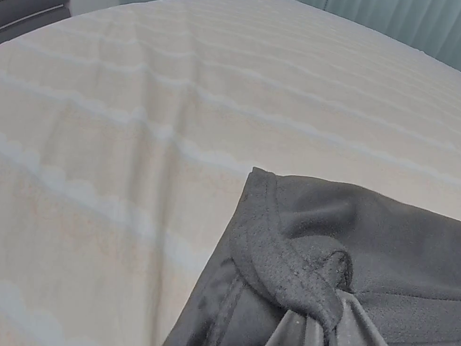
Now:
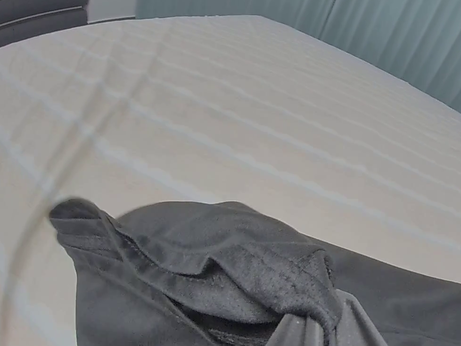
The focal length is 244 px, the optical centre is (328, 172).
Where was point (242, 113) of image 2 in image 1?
[326, 95]
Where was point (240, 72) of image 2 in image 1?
[291, 50]
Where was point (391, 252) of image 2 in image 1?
out of view
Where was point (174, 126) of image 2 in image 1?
[268, 115]
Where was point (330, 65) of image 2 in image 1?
[356, 38]
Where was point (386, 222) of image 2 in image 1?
out of view
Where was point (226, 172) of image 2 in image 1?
[356, 166]
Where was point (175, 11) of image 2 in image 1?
out of view
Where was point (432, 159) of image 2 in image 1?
out of view
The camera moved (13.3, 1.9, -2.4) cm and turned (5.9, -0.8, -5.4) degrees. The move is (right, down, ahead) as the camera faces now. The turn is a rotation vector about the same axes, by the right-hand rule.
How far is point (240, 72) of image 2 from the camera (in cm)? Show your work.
In image 1: (291, 50)
Lens distortion: too large to triangulate
Estimated depth: about 44.6 cm
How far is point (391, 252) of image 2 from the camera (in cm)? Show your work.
In image 1: out of view, so can't triangulate
Estimated depth: about 24.9 cm
